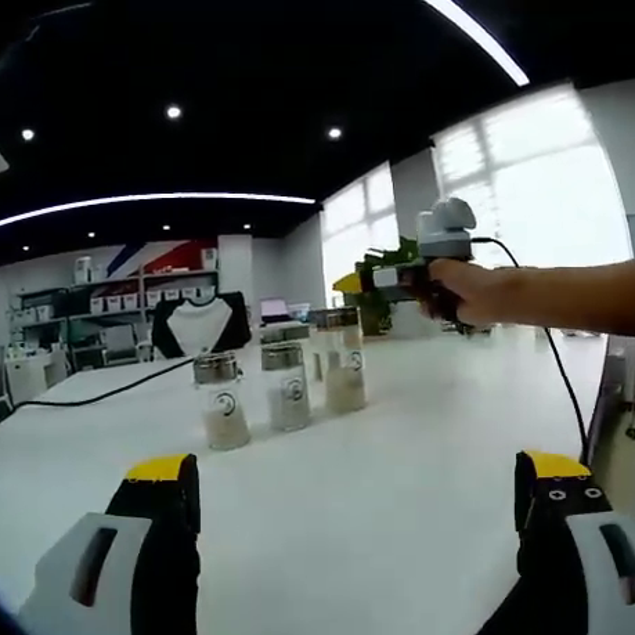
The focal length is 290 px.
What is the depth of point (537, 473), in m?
0.08
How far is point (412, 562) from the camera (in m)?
0.10
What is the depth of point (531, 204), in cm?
193.8
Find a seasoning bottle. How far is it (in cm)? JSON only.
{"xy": [216, 372], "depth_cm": 23.6}
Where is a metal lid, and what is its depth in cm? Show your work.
Position in the image: (277, 356)
Endpoints: (262, 356), (302, 356)
Size in pixels = 302 - 262 = 40 px
Actual size ≈ 4.1 cm
Distance from the camera = focal length * actual size / size in pixels = 290 * 4.1 / 40 = 29.7 cm
